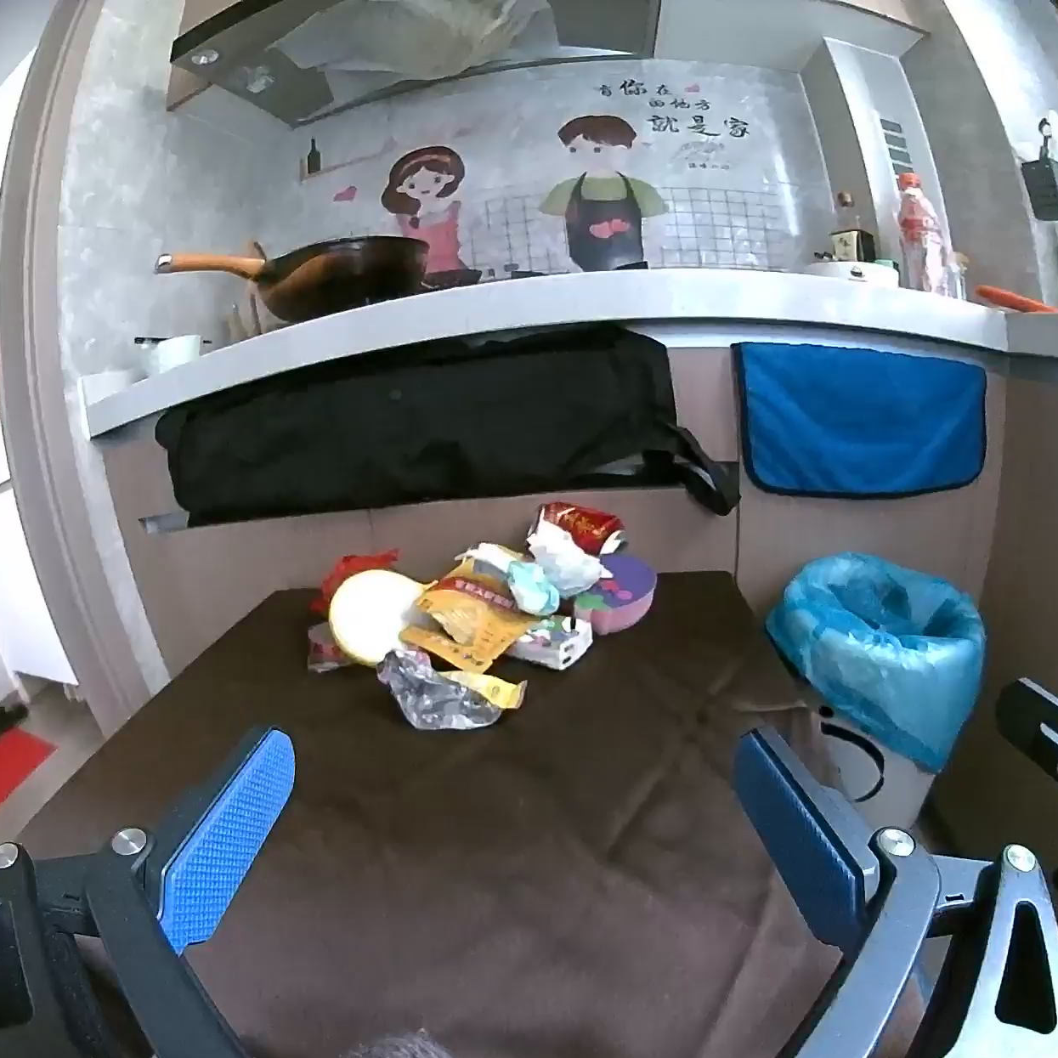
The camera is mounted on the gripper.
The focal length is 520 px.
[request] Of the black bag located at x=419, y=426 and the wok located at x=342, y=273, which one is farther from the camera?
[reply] the wok
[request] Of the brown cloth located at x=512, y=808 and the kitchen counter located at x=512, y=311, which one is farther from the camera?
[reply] the kitchen counter
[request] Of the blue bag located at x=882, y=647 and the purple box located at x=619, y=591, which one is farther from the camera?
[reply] the purple box
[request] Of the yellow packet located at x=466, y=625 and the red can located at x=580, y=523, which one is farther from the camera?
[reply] the red can
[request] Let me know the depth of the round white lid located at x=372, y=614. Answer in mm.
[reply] approx. 468 mm
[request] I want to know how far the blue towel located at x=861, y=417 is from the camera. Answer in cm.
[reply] approx. 47.4 cm
